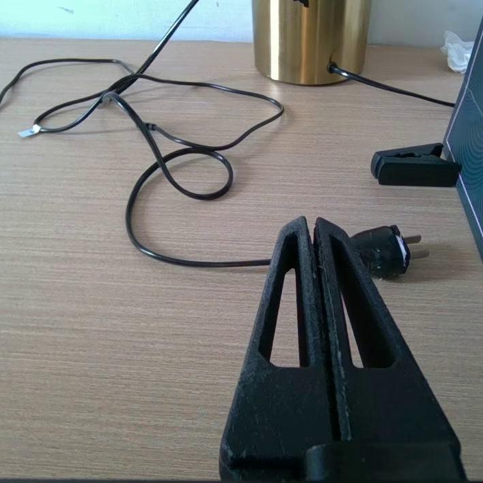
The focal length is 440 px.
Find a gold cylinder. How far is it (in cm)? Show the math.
Position in the image: (310, 31)
Edges: (253, 42), (365, 42)
Apparent span = 365 - 253 = 112 px
True span ~ 11.5 cm
Distance = focal length * true span / apparent span = 440 * 11.5 / 112 = 45.2 cm
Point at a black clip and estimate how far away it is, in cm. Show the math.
Position in the image: (410, 166)
Edges: (371, 165), (460, 165)
Apparent span = 460 - 371 = 89 px
True span ~ 6.7 cm
Distance = focal length * true span / apparent span = 440 * 6.7 / 89 = 33.1 cm
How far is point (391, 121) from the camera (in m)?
0.411
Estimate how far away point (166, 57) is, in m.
0.513
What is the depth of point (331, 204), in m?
0.329
